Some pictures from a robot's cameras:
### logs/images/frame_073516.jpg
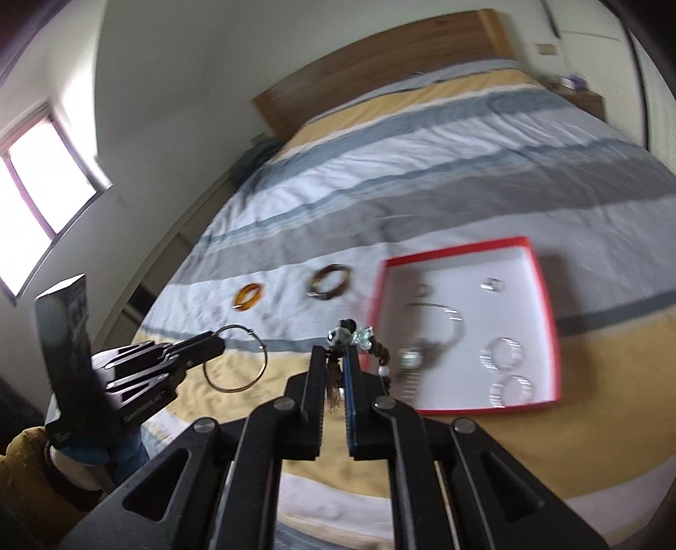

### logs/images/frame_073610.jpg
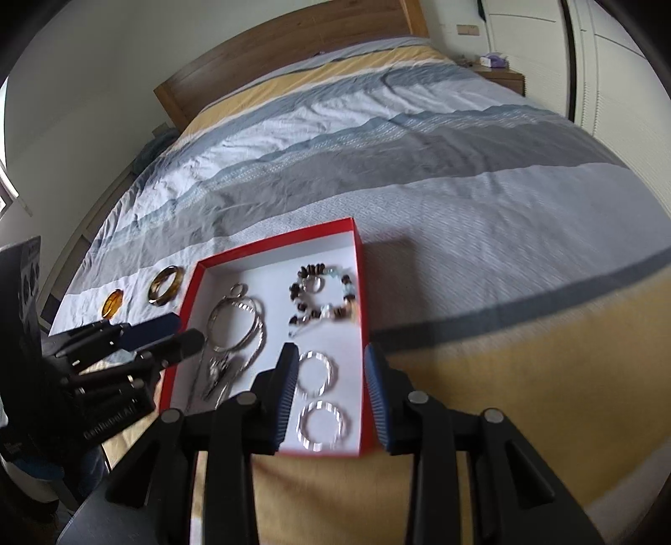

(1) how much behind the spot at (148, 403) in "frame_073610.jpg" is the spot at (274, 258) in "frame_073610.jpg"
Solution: It's 19.7cm deeper.
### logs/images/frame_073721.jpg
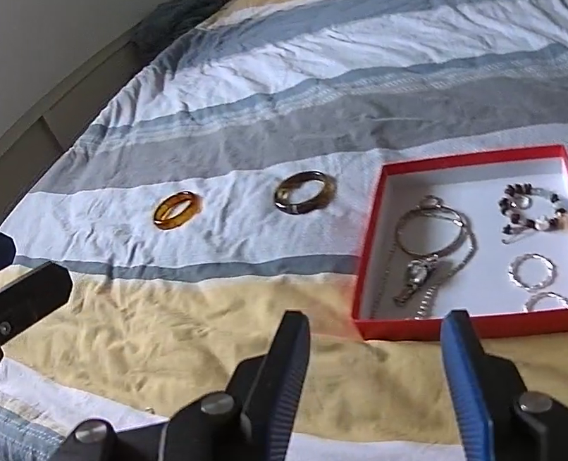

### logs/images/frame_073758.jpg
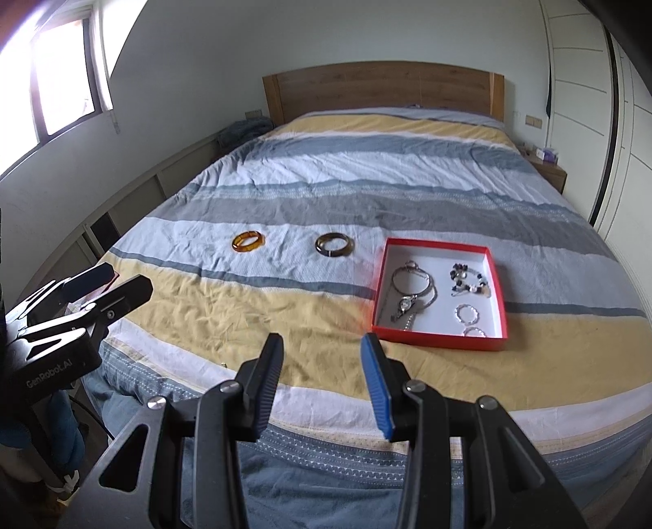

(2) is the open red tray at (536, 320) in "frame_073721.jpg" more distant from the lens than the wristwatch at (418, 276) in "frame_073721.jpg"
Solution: No.
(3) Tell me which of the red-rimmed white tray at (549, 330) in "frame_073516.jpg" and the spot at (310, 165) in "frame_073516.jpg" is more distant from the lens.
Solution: The spot at (310, 165) in "frame_073516.jpg".
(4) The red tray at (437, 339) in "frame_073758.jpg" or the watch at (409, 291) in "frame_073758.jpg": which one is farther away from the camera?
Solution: The watch is further.
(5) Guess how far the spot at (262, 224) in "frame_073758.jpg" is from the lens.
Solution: 62.5cm, roughly.
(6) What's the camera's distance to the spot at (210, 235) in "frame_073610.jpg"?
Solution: That's 37.7cm.
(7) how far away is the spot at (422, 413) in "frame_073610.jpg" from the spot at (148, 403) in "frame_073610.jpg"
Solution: Straight line: 11.9cm.
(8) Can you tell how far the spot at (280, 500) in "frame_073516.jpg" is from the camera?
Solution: It's about 21.7cm away.
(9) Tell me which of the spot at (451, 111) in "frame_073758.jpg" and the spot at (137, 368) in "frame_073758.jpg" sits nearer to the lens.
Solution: That would be the spot at (137, 368) in "frame_073758.jpg".
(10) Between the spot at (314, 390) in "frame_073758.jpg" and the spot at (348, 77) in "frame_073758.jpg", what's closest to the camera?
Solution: The spot at (314, 390) in "frame_073758.jpg" is nearer the lens.
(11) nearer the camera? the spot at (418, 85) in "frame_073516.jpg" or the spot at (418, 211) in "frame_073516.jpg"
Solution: The spot at (418, 211) in "frame_073516.jpg" is nearer the lens.
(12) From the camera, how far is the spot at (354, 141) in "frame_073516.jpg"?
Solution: The spot at (354, 141) in "frame_073516.jpg" sits about 96.3cm away.
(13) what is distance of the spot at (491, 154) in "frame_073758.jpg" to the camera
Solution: Its depth is about 91.6cm.
